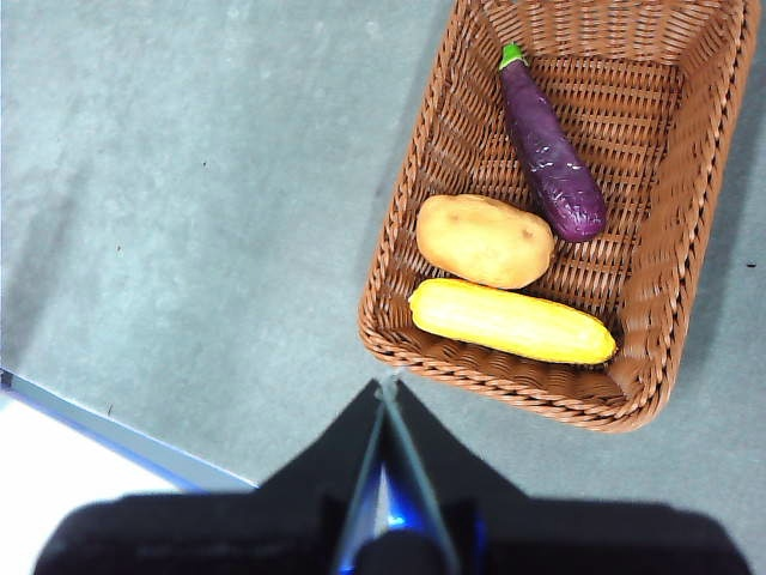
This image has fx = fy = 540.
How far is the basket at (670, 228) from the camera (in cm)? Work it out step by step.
True span ≈ 18.8 cm
Opposite edges: (407, 151), (711, 223)
Span in the image = √((711 - 407)² + (223 - 151)²) = 312 px
Distance from the camera = focal length × true span / span in the image = 540 × 18.8 / 312 = 32.5 cm
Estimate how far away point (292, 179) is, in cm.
48.4
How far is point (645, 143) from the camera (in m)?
0.379
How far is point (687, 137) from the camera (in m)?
0.341
